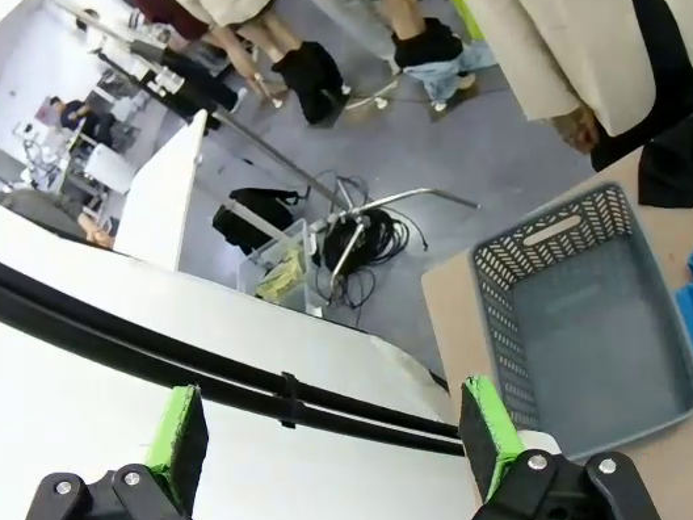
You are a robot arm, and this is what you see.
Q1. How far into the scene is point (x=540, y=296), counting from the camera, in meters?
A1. 0.649

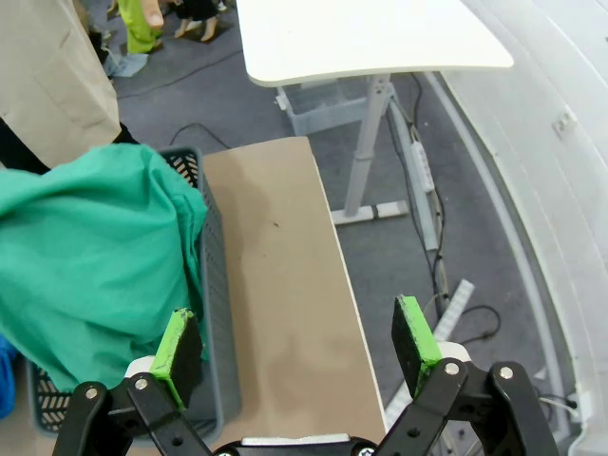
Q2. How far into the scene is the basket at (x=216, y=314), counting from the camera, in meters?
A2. 0.312

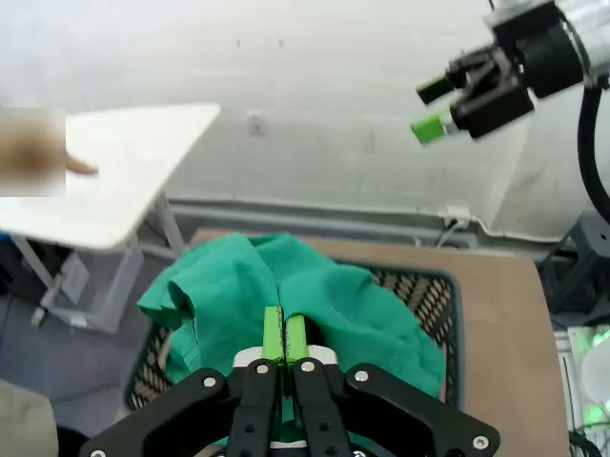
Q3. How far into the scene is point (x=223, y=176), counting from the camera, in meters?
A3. 1.806

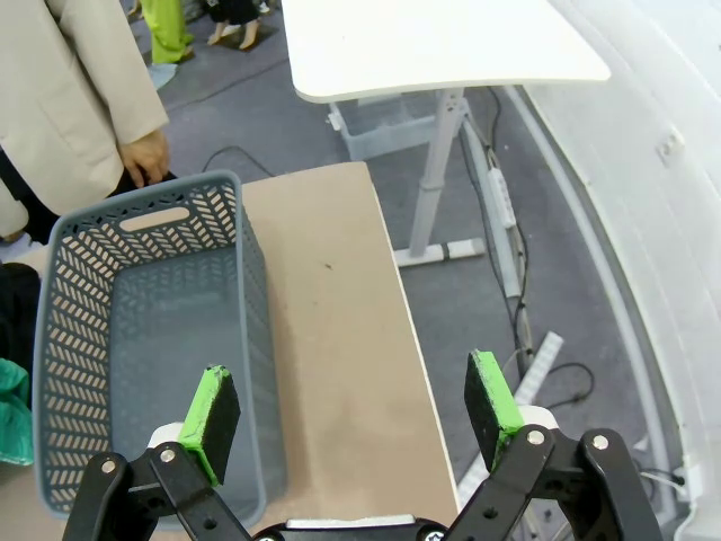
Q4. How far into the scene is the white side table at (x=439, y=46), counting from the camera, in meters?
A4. 0.627

